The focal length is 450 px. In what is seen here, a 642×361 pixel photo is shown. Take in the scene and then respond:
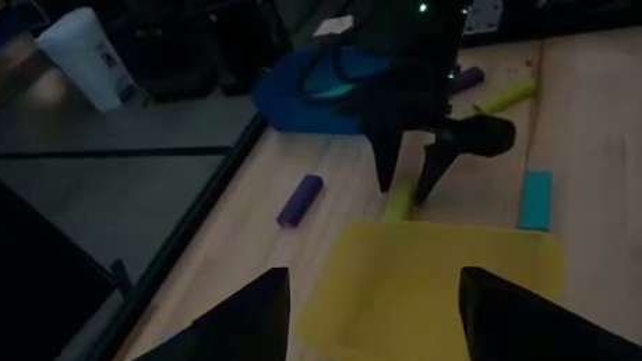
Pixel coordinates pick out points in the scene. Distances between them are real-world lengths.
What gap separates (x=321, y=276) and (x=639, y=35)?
20.23 inches

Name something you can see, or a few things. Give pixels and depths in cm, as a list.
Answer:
- yellow bin (441,303): 38.9 cm

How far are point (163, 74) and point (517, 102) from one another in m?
2.846

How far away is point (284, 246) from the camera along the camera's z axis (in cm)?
51.9

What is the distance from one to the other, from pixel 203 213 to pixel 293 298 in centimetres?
21.6

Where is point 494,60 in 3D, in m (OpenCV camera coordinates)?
(0.243, -0.167, 0.635)

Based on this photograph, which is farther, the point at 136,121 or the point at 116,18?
the point at 116,18

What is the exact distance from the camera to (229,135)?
8.227ft

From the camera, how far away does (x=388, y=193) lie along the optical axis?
1.705 ft

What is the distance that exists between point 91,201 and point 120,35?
3.659ft

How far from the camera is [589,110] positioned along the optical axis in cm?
50.0

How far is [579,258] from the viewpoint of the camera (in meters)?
0.377

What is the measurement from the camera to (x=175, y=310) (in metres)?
0.506

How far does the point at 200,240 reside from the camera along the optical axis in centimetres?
58.1

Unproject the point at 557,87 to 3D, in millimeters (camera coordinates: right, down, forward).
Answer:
(289, -113, 549)

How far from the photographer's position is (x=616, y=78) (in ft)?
1.720

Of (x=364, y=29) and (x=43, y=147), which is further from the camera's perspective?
(x=43, y=147)

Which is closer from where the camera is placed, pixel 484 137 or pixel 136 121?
pixel 484 137
